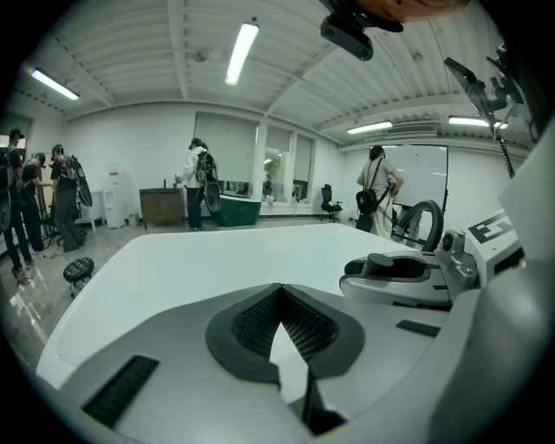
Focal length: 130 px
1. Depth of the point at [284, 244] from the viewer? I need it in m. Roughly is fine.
0.85 metres
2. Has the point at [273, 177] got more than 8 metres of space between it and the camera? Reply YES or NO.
NO
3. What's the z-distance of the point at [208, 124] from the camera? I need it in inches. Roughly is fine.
97 inches
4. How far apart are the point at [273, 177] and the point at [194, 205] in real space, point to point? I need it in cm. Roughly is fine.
233 centimetres
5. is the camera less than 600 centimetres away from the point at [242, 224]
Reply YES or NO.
YES
